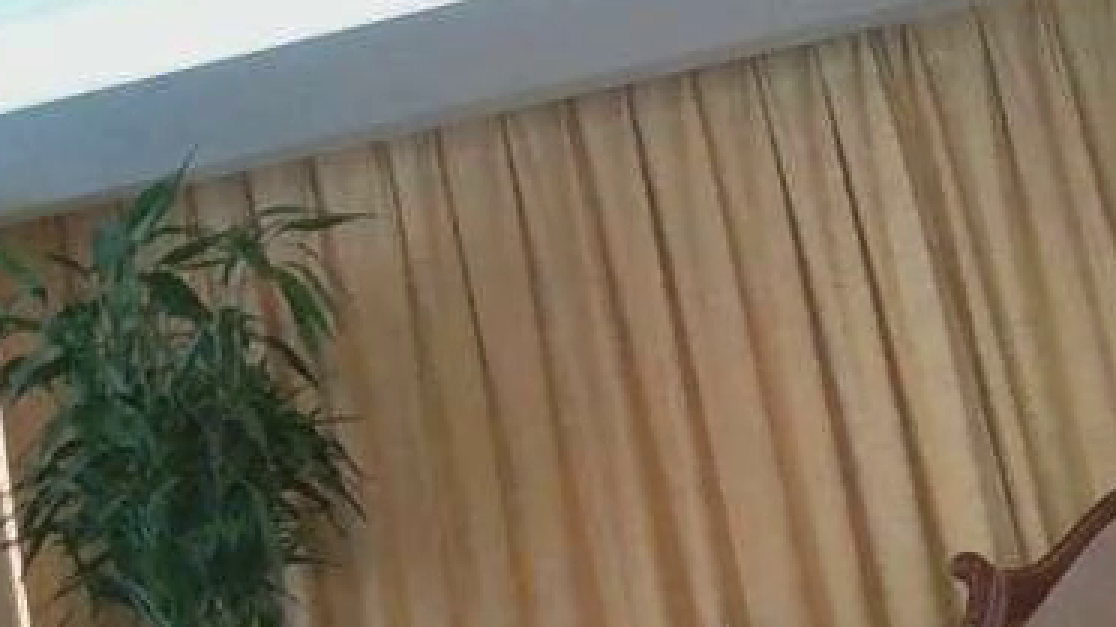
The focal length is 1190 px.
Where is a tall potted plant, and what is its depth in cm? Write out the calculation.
Pixel: (184, 472)
Endpoints: (15, 528), (336, 439)
Span in the image = √((336 - 15)² + (528 - 439)²) = 333 px
Actual span ≈ 67.7 cm
Distance = focal length · actual span / span in the image = 1190 · 67.7 / 333 = 241.9 cm
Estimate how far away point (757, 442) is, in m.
3.041
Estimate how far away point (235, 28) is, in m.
2.424
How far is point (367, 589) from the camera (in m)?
3.117
